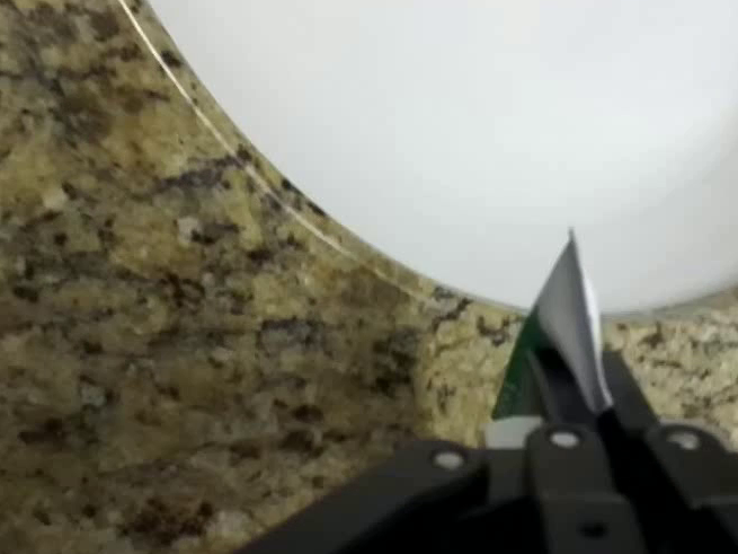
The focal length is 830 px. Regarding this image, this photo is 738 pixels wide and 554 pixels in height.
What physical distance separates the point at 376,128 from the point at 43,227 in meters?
0.10

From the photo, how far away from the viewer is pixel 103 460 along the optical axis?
0.25 metres

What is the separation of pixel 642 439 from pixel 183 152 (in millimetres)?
158

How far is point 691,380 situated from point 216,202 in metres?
0.17

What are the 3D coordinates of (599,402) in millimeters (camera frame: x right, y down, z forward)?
(41, 22, 144)

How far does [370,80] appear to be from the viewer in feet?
0.84

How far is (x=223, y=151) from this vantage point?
0.24 metres

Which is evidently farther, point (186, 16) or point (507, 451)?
point (186, 16)

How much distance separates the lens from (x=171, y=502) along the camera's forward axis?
0.26 meters

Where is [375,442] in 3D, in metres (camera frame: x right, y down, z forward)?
(0.002, 0.054, 0.267)

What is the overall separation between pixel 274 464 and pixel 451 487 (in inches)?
6.22

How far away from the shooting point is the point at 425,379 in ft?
0.88

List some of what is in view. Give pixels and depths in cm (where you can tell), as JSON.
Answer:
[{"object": "white sink", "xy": [522, 103]}, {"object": "counter", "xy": [49, 351], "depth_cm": 24.3}, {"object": "tube", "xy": [571, 306], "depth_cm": 16.0}]

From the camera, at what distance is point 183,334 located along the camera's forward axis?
9.79 inches

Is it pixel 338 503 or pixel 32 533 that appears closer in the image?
pixel 338 503

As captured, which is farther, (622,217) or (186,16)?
(622,217)

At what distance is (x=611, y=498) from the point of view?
103mm

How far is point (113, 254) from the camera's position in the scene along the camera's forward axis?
0.790 ft
